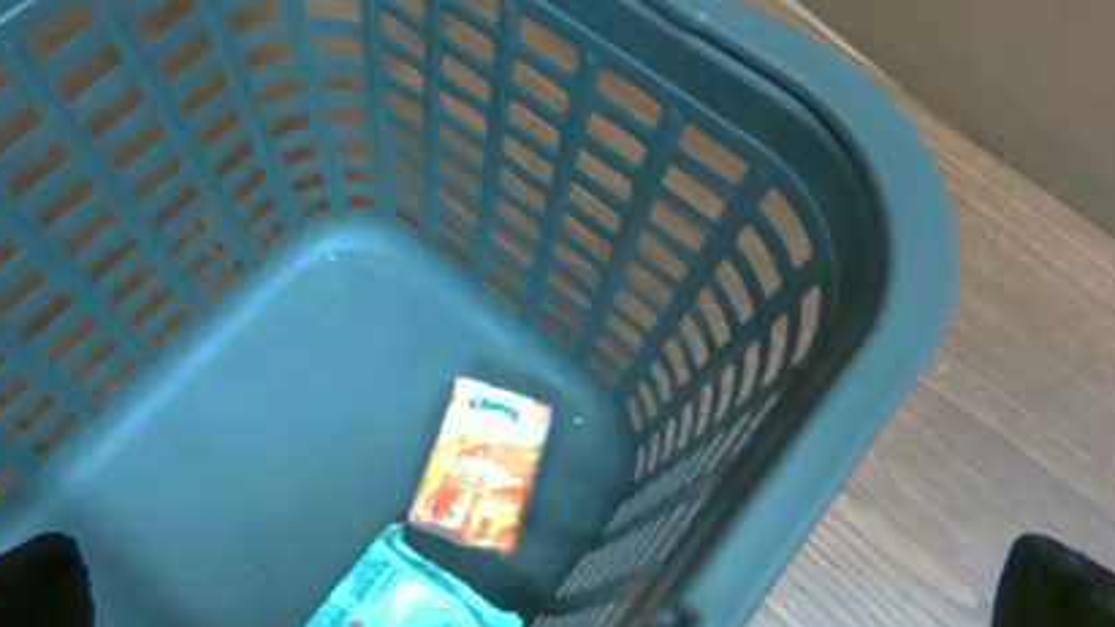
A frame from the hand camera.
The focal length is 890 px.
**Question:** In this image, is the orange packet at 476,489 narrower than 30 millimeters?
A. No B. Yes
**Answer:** A. No

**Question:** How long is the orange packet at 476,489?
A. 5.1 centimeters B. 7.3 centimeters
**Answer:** B. 7.3 centimeters

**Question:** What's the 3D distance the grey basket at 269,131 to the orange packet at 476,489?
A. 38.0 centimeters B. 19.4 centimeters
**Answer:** B. 19.4 centimeters

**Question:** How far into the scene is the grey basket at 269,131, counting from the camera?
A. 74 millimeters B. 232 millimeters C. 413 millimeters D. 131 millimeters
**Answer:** C. 413 millimeters

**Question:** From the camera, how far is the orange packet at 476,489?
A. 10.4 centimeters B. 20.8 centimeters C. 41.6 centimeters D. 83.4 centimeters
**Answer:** C. 41.6 centimeters

